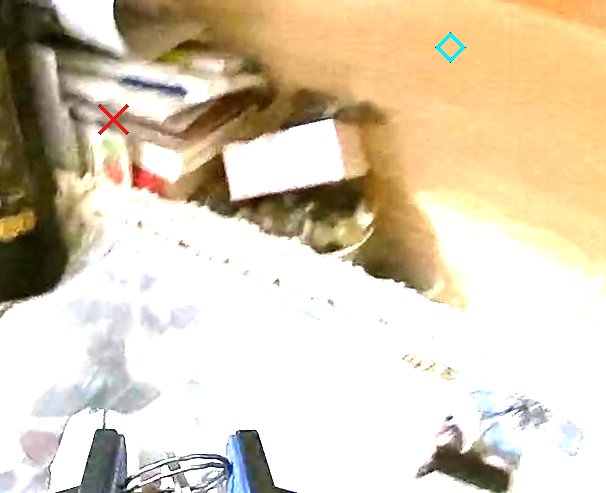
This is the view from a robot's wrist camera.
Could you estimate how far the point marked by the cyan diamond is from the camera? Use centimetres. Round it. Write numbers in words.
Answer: thirty-three centimetres
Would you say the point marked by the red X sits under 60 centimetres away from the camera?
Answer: yes
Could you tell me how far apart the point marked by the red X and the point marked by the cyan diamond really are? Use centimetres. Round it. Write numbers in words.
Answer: twenty-one centimetres
